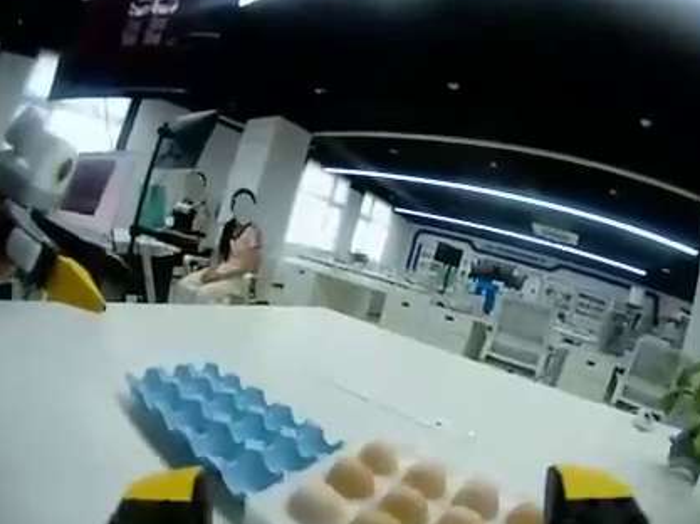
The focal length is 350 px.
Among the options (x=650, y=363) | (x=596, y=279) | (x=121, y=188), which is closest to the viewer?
(x=121, y=188)

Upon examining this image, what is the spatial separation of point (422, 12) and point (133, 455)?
2.709 m

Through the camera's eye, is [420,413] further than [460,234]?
No

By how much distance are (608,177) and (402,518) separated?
4.214 metres

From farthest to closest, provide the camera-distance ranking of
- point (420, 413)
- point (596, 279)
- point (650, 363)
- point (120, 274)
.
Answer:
1. point (596, 279)
2. point (650, 363)
3. point (420, 413)
4. point (120, 274)

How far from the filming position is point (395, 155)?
5.130m

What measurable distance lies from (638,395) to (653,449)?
195.4 cm

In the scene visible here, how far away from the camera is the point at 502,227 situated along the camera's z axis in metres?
5.738

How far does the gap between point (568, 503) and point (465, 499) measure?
237 millimetres

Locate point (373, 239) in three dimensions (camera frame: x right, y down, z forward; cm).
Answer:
(39.9, -39.0, 604.1)

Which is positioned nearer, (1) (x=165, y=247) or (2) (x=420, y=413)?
(2) (x=420, y=413)

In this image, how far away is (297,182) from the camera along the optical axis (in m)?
5.026

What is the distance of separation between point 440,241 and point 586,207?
2.590 meters

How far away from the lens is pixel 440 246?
19.456 ft

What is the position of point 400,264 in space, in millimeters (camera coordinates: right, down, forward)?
(868, 40, 6065)

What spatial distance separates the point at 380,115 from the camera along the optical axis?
3.943 m

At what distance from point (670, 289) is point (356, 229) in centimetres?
577.0

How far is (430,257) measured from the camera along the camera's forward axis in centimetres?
597.3

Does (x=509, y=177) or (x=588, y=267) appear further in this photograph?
(x=588, y=267)

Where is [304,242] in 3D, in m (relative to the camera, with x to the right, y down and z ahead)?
(-0.722, -0.314, 5.602)

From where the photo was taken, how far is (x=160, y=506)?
6.9 centimetres

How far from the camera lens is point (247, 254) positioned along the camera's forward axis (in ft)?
8.134

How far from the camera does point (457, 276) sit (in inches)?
226.17
